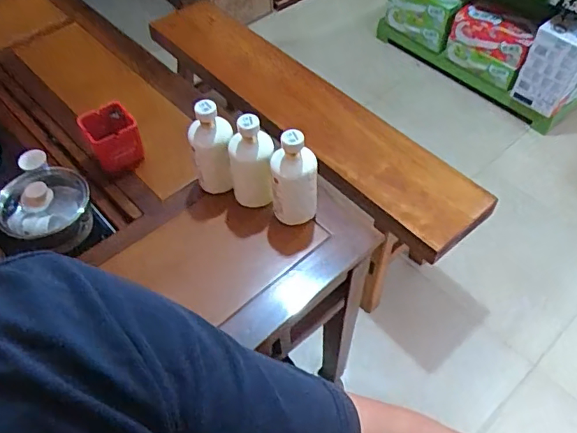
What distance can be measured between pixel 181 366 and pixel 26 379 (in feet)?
0.245

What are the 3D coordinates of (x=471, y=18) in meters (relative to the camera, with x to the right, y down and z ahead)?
(0.836, -0.906, 2.292)

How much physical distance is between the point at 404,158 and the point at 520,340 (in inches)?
29.23

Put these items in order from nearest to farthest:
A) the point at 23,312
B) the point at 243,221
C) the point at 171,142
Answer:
1. the point at 23,312
2. the point at 243,221
3. the point at 171,142

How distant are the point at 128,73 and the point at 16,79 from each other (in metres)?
0.274

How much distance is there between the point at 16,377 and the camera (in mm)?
200

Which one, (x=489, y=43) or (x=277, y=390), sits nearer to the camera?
(x=277, y=390)

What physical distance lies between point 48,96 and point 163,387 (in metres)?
1.200

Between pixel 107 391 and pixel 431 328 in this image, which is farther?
pixel 431 328

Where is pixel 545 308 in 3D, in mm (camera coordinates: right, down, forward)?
(888, 317, 1727)

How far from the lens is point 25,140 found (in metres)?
1.238

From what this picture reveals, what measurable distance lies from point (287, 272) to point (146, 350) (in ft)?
2.213

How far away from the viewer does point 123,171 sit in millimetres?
1046

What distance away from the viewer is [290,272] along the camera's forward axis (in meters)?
0.907

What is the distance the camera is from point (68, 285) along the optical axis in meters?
0.237

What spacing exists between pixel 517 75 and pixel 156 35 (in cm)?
157.5

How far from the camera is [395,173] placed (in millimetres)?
1438

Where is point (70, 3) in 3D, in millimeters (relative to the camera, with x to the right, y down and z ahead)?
(-650, -636, 1496)

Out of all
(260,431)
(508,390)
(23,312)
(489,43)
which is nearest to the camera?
(23,312)

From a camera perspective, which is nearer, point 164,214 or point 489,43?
point 164,214

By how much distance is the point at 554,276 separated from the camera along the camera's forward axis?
1.802 metres

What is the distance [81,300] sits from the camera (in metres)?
0.231

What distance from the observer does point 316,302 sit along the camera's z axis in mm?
925
